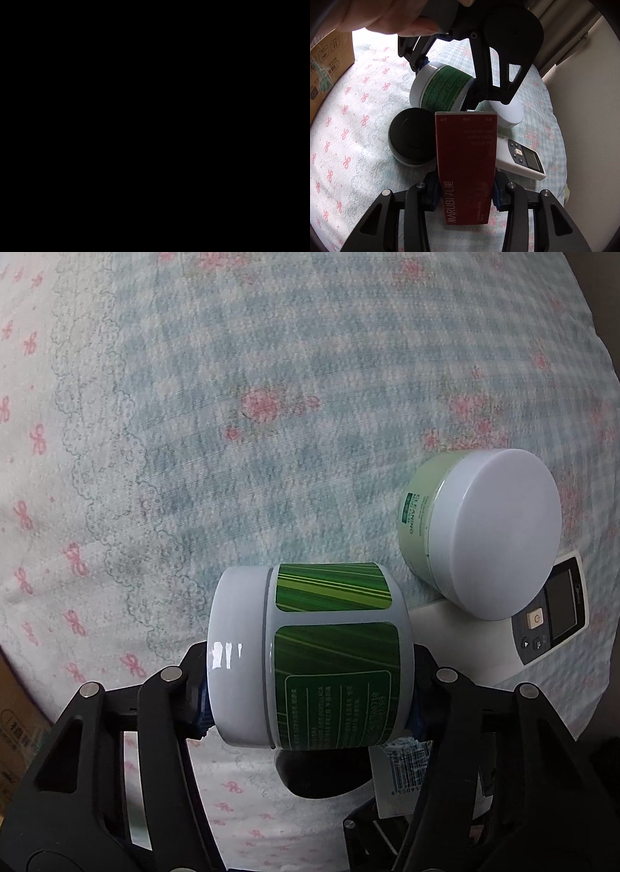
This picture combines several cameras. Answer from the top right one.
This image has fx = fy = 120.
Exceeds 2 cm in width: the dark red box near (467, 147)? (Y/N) Y
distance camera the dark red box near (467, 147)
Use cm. Around 7.6 cm
